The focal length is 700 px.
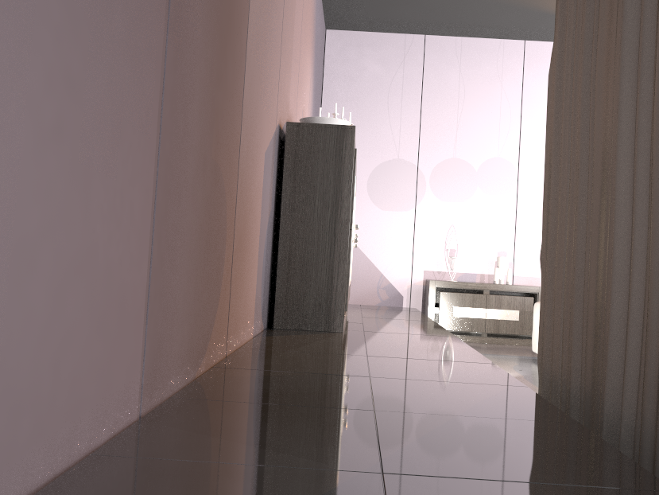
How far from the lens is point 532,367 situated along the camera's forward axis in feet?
16.5

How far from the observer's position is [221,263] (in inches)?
91.5

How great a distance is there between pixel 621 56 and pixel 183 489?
161cm

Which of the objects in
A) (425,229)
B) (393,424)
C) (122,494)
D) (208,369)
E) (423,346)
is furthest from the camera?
(425,229)

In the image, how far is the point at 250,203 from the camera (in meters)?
2.85

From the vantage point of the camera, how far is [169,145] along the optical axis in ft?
5.30

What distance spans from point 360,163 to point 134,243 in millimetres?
5706

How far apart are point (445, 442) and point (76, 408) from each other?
712mm

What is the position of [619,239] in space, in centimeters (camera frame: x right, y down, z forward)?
(79, -2, 190)

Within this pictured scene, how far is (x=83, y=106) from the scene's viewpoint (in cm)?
111

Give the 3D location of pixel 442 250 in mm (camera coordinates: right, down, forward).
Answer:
(1120, 27, 6957)

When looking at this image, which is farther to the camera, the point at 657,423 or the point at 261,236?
the point at 261,236

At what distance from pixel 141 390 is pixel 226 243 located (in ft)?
3.06

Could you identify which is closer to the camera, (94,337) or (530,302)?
(94,337)

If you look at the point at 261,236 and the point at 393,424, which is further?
the point at 261,236

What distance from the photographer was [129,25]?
1.30 m

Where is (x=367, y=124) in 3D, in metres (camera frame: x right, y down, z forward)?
(0.38, -1.23, 7.02)

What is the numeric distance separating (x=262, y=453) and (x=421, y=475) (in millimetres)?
290

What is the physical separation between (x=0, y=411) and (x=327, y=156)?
2861mm

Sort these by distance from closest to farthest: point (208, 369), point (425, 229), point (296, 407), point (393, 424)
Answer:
1. point (393, 424)
2. point (296, 407)
3. point (208, 369)
4. point (425, 229)

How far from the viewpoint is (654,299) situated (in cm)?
167

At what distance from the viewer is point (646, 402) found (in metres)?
1.67

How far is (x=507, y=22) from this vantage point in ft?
21.4
